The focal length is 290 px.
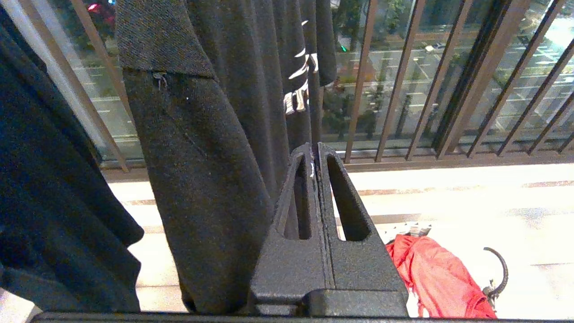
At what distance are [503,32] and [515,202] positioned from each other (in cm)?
87.7

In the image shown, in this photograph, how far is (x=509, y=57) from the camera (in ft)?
3.11

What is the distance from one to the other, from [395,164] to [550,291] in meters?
0.81

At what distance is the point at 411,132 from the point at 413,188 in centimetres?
24.6

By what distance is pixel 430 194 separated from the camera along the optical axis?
1.29 metres

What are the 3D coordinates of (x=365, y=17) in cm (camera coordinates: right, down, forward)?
(22.2, -43.2, 85.8)

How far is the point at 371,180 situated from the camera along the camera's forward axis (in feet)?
4.18

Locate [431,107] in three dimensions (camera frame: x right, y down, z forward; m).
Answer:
(0.531, -0.213, 1.095)

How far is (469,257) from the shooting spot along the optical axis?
2.991 ft

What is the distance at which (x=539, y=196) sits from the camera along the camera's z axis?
1339 millimetres

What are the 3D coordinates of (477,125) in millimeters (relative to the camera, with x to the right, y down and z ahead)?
(745, -153, 1156)

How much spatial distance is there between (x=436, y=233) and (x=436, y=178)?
0.33m

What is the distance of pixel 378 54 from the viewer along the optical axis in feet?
3.10

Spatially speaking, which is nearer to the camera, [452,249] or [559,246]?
[452,249]

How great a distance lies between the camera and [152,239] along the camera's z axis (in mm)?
1370

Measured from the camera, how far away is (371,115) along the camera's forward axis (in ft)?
3.68

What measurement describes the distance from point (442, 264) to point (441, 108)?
58.3 cm

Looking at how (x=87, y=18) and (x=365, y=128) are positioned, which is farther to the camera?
(x=365, y=128)

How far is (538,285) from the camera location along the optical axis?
3.974ft

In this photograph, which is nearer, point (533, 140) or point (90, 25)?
point (90, 25)

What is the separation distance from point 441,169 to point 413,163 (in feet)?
0.37
